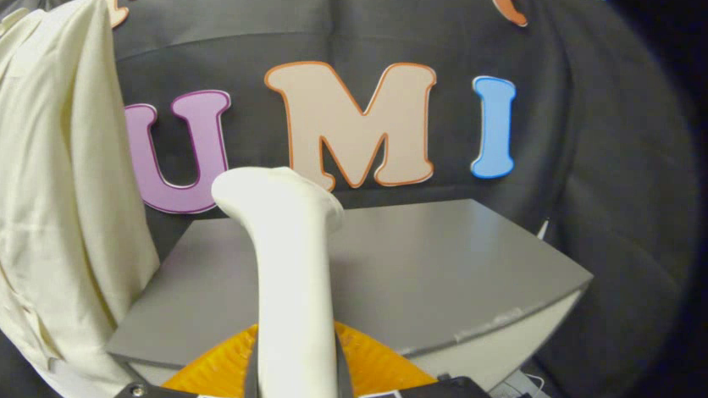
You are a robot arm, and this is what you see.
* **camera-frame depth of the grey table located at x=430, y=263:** 31 cm.
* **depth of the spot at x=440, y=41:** 53 cm.
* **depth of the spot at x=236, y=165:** 52 cm.
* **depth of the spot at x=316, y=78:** 49 cm.
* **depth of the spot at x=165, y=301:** 22 cm.
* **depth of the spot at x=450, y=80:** 56 cm.
